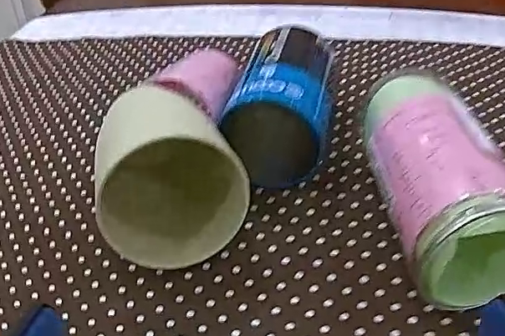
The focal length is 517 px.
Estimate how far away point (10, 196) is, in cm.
33.7
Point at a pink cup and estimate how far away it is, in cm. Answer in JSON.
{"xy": [199, 81], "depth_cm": 32.9}
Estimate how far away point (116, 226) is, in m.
0.26
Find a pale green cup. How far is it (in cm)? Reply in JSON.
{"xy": [169, 190], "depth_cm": 30.4}
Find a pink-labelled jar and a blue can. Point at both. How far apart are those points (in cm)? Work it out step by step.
Pink-labelled jar: at (450, 190), depth ≈ 22.3 cm
Blue can: at (282, 127), depth ≈ 30.1 cm
Gap across the image ≈ 8.1 cm
Depth gap = 30.1 - 22.3 = 7.8 cm
Distance = √(gap across the image² + depth gap²) = √(8.1² + 7.8²) = 11.2 cm
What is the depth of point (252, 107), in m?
0.30
